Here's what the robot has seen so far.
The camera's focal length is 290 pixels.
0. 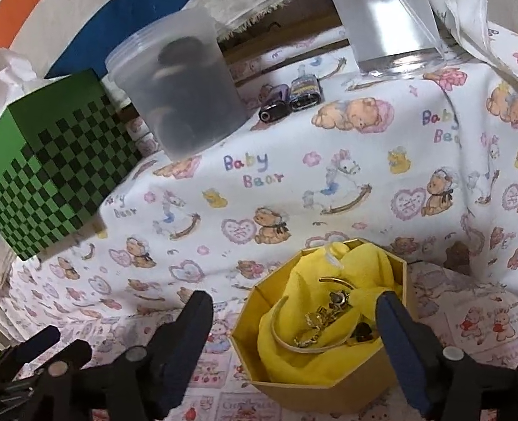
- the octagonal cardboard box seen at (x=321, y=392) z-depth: 4.9in
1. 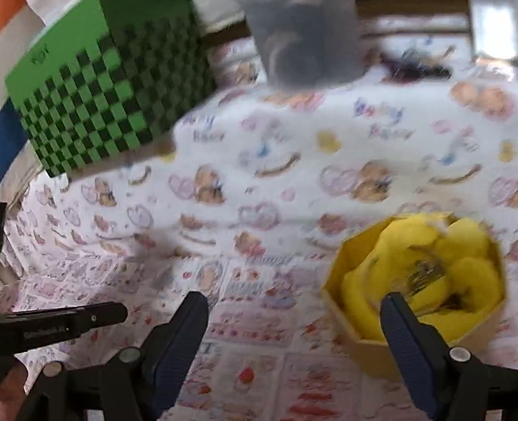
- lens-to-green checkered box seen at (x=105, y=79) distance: 7.0in
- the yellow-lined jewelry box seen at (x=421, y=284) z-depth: 7.0in
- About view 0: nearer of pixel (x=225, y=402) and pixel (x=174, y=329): Pixel (x=174, y=329)
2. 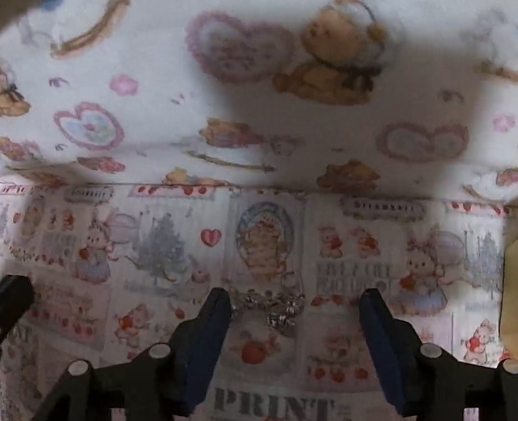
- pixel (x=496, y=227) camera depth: 4.8in
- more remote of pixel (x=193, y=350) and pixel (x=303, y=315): Pixel (x=303, y=315)
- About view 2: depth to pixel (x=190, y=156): 5.0in
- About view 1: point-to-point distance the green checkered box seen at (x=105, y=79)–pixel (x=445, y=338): 10.9in
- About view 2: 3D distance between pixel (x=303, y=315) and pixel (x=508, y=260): 4.5in
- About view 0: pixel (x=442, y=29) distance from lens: 6.0in
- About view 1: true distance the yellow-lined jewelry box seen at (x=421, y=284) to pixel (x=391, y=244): 1.5in
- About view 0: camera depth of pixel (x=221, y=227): 9.1in
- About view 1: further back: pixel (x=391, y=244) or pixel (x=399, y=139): Pixel (x=391, y=244)
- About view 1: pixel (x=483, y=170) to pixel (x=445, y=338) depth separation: 1.3in
